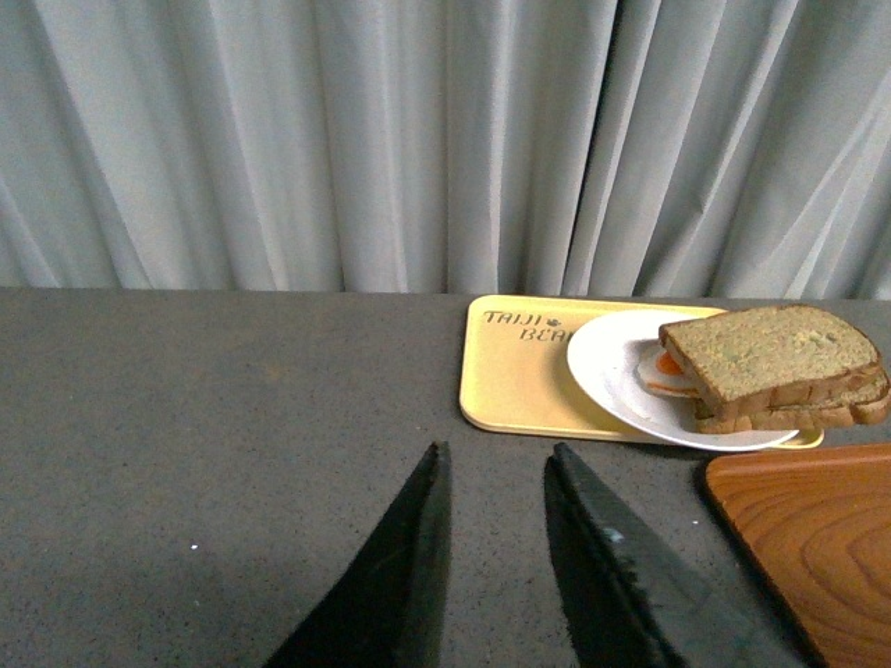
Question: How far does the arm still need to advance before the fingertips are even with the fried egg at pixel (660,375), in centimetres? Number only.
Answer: 34.4

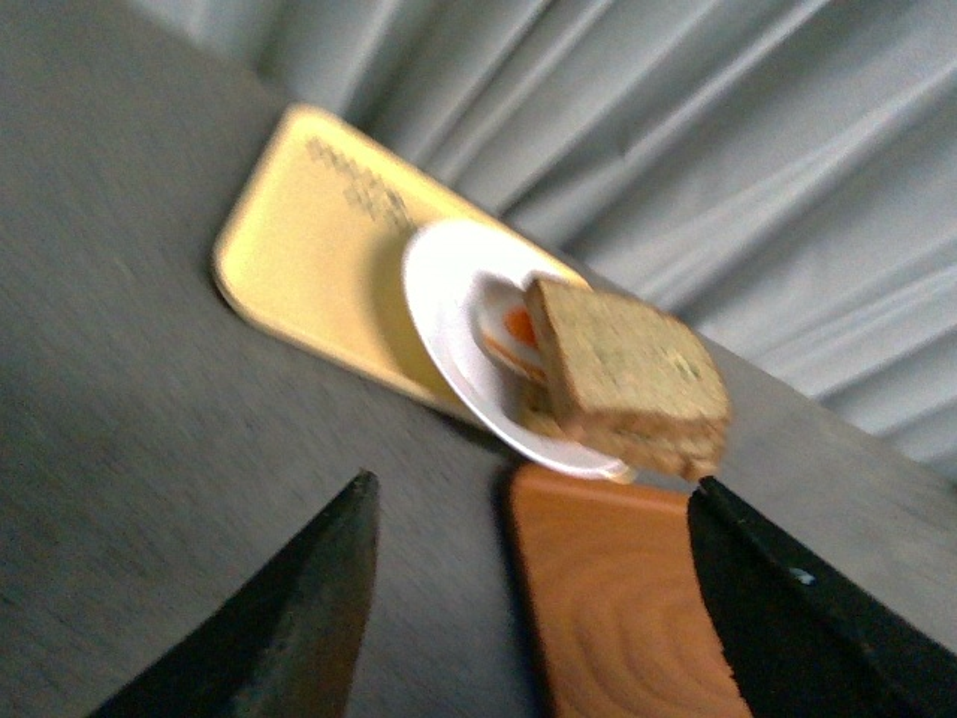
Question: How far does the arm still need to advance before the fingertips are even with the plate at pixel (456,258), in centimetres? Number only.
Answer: 33.8

